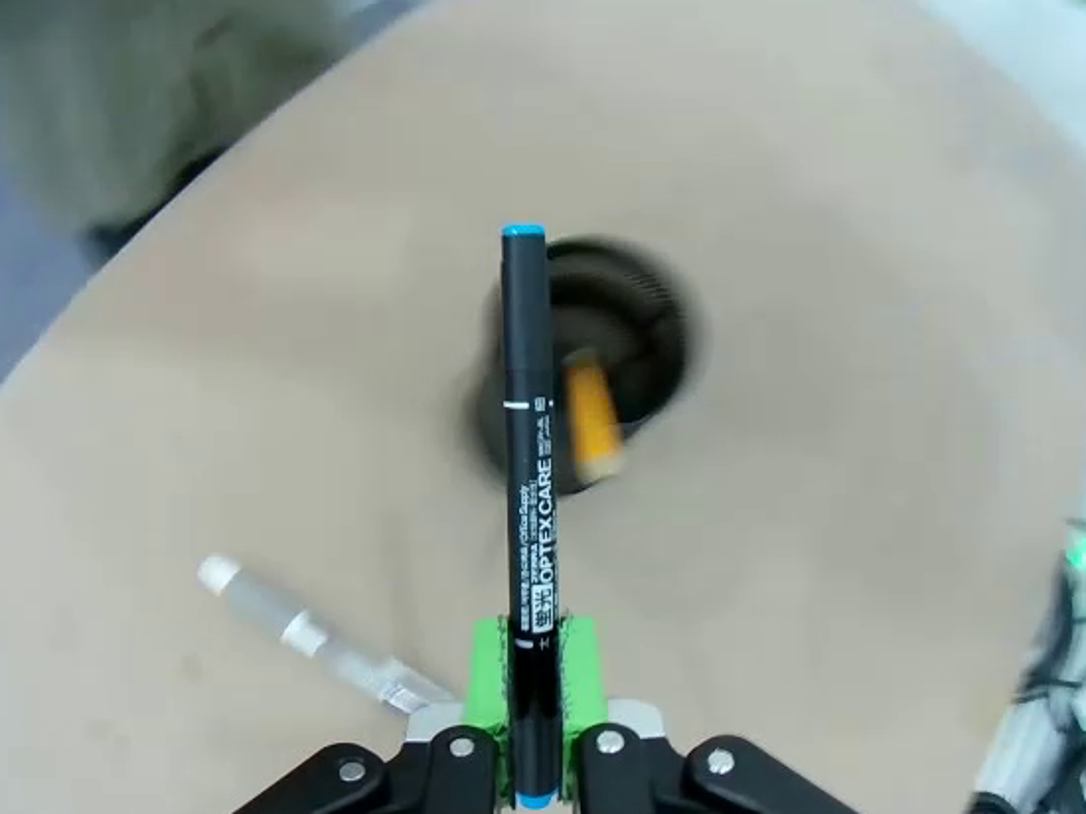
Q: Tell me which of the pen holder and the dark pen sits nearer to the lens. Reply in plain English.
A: Looking at the pen holder and the dark pen, what sits nearer the lens is the dark pen.
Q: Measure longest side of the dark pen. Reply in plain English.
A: Taking its longest dimension, the dark pen measures about 11.7 centimeters.
